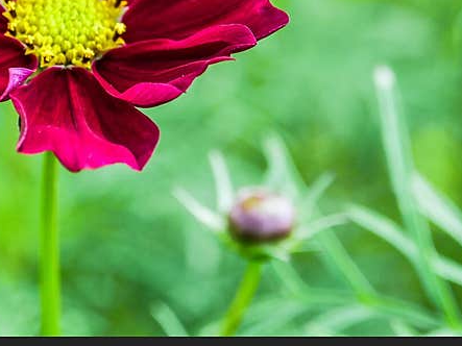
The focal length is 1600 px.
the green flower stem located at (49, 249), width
around 0.2 centimeters
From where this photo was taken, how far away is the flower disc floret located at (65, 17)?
around 23.3 centimeters
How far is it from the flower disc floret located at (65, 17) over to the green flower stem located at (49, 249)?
around 3.8 centimeters
